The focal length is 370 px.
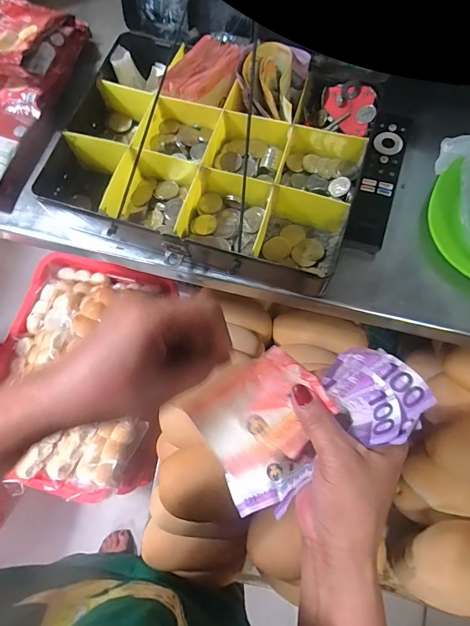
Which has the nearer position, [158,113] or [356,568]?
[356,568]

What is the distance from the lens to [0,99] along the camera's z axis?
421 mm

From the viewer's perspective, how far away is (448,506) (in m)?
0.489

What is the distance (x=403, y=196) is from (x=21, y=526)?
1.247m

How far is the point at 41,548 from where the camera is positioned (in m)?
1.039

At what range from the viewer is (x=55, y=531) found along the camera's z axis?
1.053m

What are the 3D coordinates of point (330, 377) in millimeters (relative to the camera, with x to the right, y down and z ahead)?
(65, 44, 255)

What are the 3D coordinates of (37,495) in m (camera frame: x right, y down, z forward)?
(-0.561, 0.519, 1.062)

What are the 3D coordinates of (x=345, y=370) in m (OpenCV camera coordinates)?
(0.074, 0.038, 0.250)

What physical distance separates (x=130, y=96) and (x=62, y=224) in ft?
0.527

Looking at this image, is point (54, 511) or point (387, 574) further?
point (54, 511)

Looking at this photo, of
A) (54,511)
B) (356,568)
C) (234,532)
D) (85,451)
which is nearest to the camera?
(356,568)

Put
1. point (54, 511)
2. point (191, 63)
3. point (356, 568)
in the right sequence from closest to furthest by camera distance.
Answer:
point (356, 568) < point (191, 63) < point (54, 511)

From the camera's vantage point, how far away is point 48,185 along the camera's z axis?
0.379 m

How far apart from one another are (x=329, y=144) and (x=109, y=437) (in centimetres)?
67.9

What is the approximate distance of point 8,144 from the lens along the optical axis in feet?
1.346

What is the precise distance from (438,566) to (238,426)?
0.402 meters

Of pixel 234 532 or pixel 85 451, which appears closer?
pixel 234 532

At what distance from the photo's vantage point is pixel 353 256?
15.38 inches

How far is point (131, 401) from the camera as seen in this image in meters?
0.212

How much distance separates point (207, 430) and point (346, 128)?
0.326 m

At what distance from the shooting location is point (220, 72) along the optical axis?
1.254ft

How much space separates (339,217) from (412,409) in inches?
7.62
